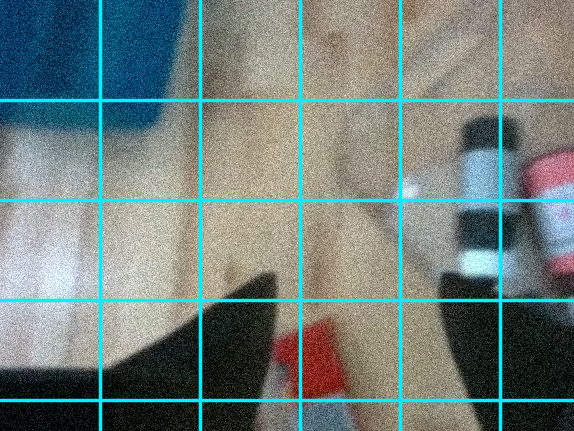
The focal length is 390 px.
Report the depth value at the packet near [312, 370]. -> 9.7 inches
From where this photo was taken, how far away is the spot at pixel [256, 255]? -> 11.5 inches
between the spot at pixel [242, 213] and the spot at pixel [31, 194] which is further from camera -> the spot at pixel [31, 194]
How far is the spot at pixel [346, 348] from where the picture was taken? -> 10.0 inches
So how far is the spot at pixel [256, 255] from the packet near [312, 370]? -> 3.6 inches
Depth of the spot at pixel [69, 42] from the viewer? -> 16.4 inches
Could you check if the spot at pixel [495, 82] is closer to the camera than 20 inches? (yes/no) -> yes
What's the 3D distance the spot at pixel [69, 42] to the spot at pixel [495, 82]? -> 16.0 inches
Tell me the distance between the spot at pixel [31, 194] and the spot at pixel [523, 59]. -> 17.0 inches
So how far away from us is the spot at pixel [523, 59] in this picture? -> 10.1 inches
